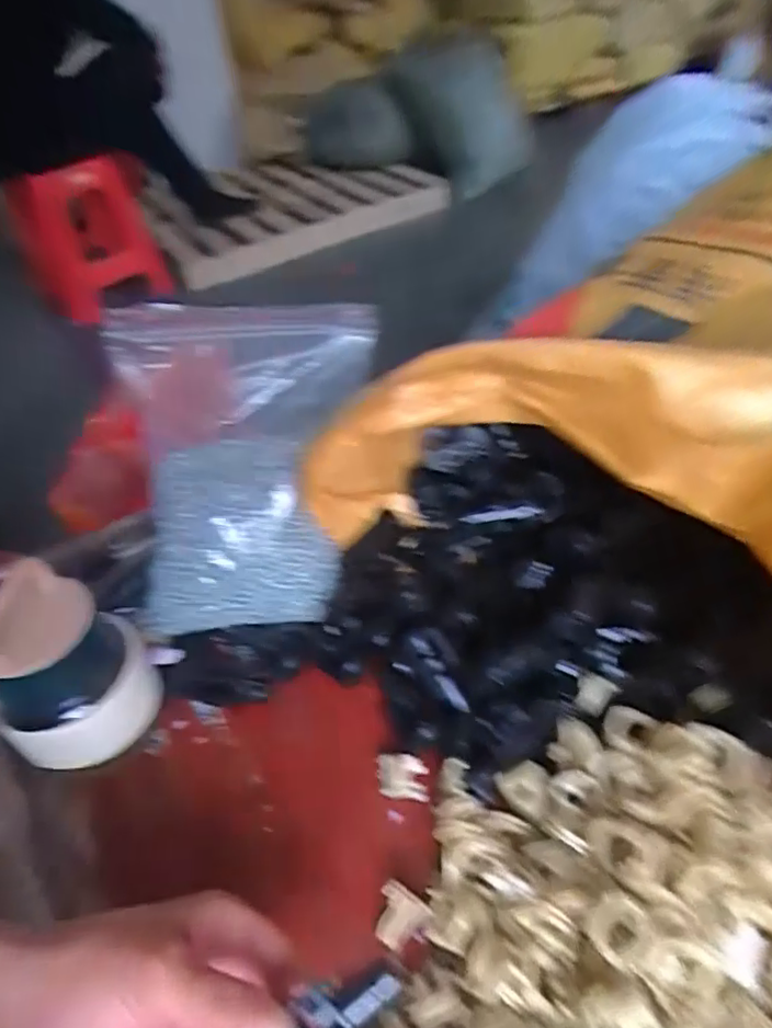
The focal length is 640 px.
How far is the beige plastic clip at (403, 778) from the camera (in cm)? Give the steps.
Opposite edges: (377, 775), (429, 775)
Actual size ≈ 3.0 cm
Size in the image = 429 - 377 = 52 px
Distance = focal length · actual size / size in the image = 640 · 3.0 / 52 = 36.9 cm
